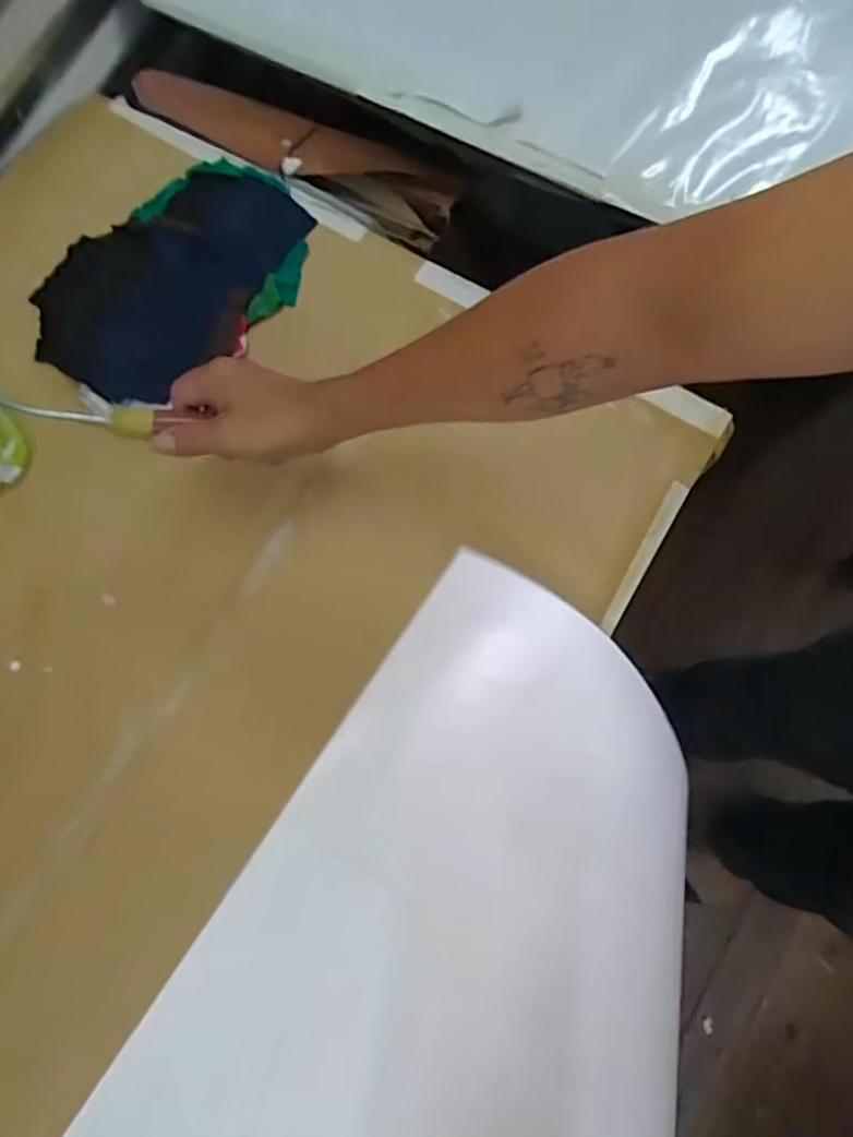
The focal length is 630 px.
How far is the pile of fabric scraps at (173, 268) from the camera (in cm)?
57.0
